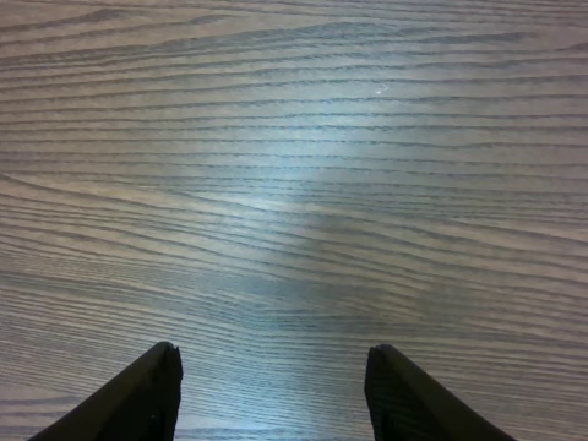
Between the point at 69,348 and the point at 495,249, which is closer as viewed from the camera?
the point at 495,249

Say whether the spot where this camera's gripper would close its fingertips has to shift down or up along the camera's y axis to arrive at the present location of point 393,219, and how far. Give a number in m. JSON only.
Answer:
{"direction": "up", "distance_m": 0.035}

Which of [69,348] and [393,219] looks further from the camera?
[69,348]

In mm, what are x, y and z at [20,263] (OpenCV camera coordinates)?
(-205, 33, 284)

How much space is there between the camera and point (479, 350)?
273 mm

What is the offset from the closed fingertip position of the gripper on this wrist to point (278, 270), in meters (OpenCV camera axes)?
(-0.005, 0.000, 0.180)

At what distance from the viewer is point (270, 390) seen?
0.930 ft

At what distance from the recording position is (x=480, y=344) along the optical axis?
273 mm

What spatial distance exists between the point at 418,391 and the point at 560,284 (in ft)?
0.817

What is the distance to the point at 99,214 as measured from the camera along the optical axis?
277 millimetres

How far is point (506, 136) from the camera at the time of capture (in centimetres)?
25.8

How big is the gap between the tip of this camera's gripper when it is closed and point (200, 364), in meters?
0.212

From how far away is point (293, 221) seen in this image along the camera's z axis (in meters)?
0.271

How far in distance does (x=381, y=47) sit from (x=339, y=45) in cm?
2.6

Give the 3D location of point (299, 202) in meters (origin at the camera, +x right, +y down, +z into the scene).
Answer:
(0.003, -0.012, 0.269)

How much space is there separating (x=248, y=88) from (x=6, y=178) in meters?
0.190

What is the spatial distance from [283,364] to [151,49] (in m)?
0.236

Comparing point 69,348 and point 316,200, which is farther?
point 69,348

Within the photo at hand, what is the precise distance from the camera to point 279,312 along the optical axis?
0.278 m

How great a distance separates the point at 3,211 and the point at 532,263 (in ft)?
1.221

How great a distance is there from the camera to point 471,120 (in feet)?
0.848

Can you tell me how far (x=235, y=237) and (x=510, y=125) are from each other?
192mm

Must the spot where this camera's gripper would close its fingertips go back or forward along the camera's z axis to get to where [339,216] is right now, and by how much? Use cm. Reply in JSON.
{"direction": "forward", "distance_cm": 17.4}

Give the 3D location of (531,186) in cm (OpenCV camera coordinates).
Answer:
(15.1, -2.2, 26.1)

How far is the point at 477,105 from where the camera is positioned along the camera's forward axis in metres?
0.257
